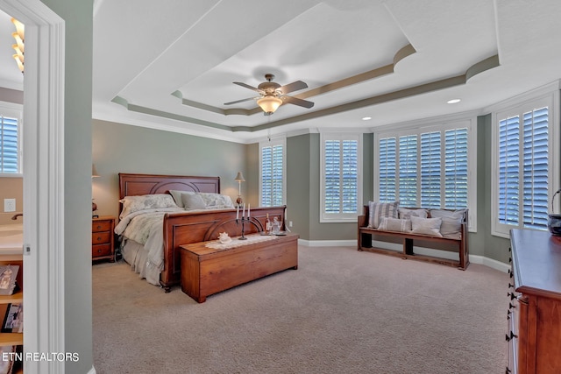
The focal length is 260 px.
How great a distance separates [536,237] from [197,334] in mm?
2865

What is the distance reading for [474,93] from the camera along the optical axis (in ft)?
11.0

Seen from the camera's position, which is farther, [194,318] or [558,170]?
[558,170]

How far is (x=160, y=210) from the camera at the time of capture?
14.6 feet

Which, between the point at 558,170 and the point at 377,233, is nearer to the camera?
the point at 558,170

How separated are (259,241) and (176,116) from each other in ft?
9.78

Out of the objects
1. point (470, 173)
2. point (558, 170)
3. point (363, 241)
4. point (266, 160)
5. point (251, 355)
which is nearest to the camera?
point (251, 355)

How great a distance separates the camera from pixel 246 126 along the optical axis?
581 cm

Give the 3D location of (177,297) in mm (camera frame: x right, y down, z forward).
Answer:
(-1162, 1246, 2887)

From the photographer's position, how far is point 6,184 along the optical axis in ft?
9.10

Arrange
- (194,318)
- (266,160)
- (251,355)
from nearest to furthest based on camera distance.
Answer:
1. (251,355)
2. (194,318)
3. (266,160)

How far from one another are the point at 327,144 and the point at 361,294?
3.32 metres

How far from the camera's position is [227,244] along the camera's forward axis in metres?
3.10

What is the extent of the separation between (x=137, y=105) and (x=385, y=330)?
15.3 feet

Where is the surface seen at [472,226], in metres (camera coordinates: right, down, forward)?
(3.21, 0.66, 4.27)

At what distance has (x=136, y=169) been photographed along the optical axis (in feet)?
15.8

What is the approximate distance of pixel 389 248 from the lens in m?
5.09

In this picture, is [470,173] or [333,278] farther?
[470,173]

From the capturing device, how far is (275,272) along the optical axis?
365cm

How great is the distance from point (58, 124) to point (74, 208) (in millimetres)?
447

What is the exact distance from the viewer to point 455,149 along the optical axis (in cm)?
439

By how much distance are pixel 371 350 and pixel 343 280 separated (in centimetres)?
146

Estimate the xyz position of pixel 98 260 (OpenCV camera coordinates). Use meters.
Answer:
(-2.92, 1.18, 4.11)
